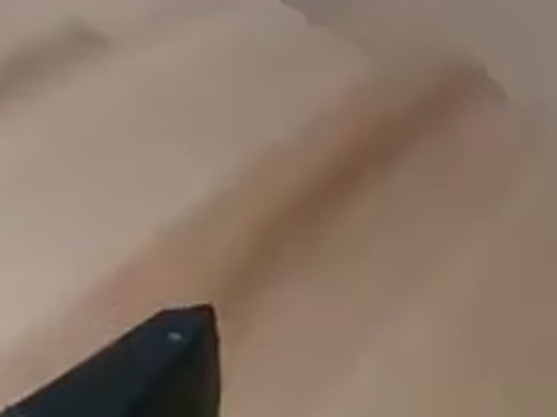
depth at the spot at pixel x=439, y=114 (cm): 24.3
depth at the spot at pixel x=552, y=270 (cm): 21.6
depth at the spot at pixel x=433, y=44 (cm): 26.4
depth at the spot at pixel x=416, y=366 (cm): 18.7
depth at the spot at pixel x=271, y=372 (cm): 17.7
